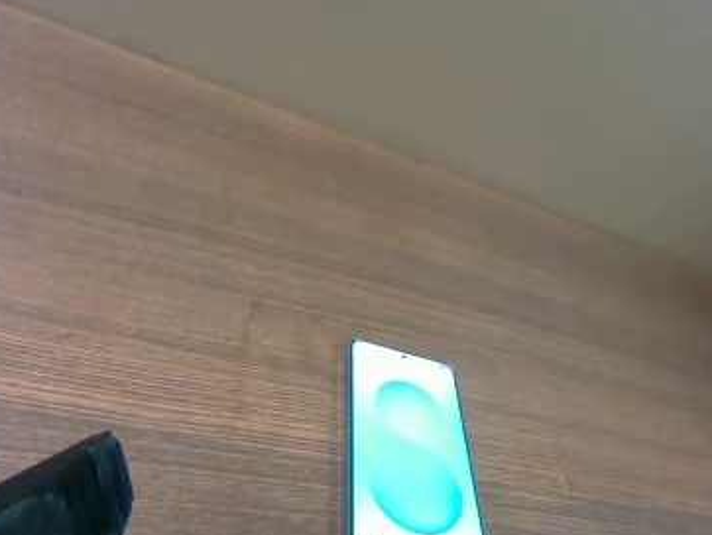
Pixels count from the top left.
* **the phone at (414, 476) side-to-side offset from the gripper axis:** Left 16 mm.
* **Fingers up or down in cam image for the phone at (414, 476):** Down.
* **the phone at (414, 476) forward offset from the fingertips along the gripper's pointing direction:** 161 mm.
